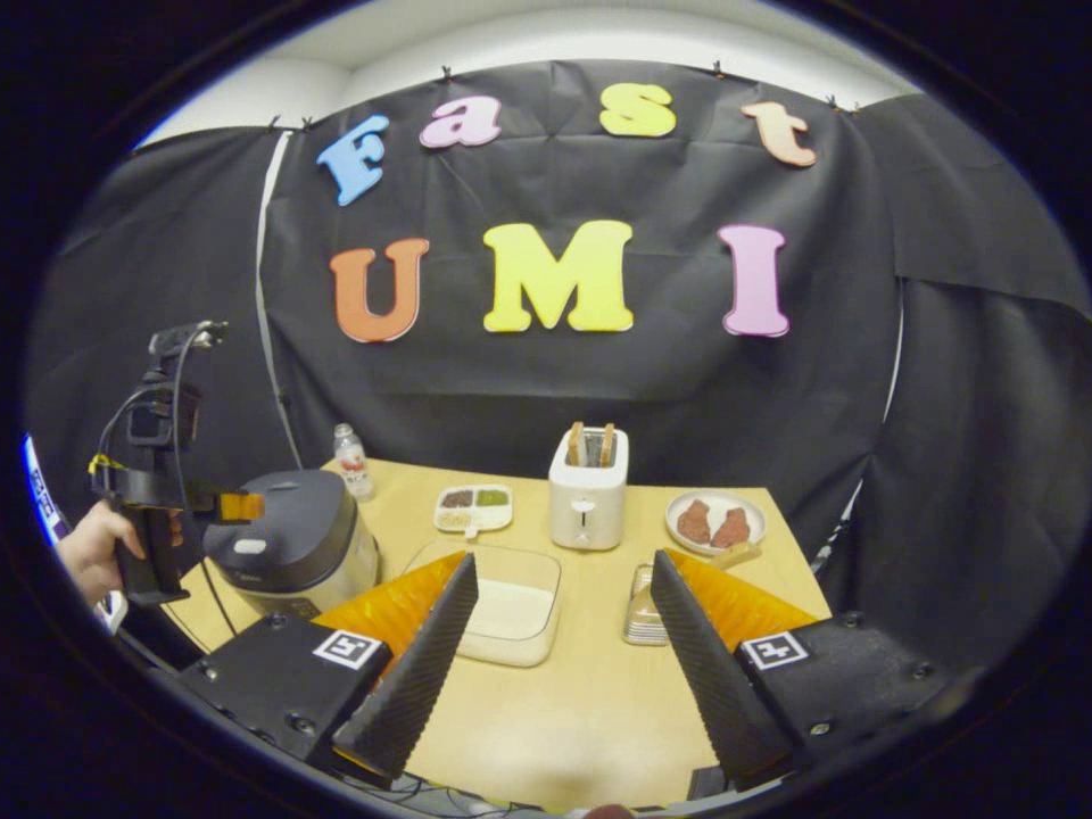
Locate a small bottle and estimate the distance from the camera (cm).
x=350, y=457, 69.3 centimeters
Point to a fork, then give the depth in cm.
Fork not found
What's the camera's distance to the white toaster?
Approximately 57.5 centimeters
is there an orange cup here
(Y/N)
N
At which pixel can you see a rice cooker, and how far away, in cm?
x=289, y=552, 31.1 centimeters
